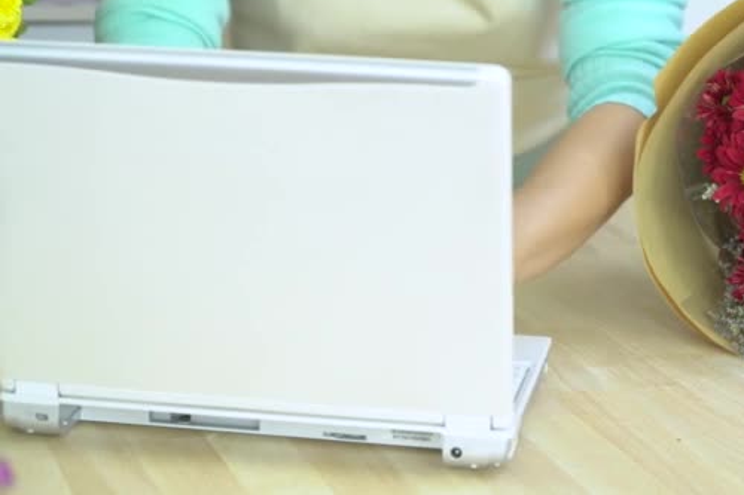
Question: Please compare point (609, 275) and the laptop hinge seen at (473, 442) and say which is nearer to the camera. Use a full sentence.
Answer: When point (609, 275) and the laptop hinge seen at (473, 442) are compared by distance to the camera, the closer is the laptop hinge seen at (473, 442).

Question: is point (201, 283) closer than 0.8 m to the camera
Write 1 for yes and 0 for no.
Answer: 0

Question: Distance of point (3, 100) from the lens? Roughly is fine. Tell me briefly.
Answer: Point (3, 100) lies at roughly 1.2 m from the camera.

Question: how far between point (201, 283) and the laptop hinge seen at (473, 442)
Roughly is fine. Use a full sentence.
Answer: As the crow flies, point (201, 283) to the laptop hinge seen at (473, 442) is 0.2 m.

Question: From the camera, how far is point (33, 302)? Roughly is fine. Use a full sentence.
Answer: As far as I can tell, point (33, 302) is 1.2 m from the camera.

